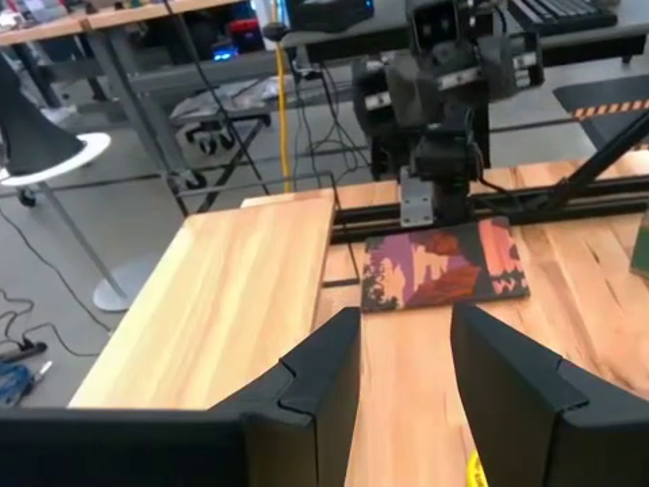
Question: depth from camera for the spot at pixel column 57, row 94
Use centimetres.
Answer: The camera is 357.0 cm from the spot at pixel column 57, row 94.

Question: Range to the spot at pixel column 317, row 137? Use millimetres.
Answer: Close to 2925 mm.

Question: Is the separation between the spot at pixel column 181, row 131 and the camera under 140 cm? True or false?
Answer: false

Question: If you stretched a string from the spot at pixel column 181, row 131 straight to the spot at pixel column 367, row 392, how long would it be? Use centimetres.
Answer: I'd say 315.4 cm.

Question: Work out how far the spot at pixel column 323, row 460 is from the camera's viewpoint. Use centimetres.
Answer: 6.5 cm, roughly.

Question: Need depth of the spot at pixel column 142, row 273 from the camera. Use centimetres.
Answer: 215.0 cm or so.

